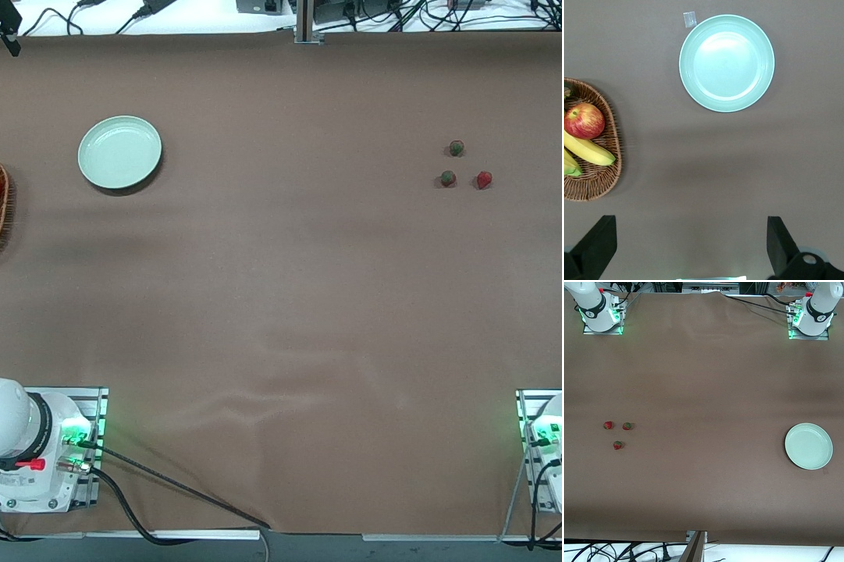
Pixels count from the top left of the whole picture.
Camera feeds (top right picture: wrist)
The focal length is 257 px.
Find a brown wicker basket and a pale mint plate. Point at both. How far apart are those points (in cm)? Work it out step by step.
Brown wicker basket: pixel (594, 185), depth ≈ 59.1 cm
Pale mint plate: pixel (726, 63), depth ≈ 54.6 cm
Difference across the image ≈ 40.6 cm
Depth difference = 59.1 - 54.6 = 4.5 cm
Distance = √(difference across the image² + depth difference²) = √(40.6² + 4.5²) = 40.8 cm
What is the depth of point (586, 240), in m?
0.119
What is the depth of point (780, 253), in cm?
12.0
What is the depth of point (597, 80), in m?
0.554
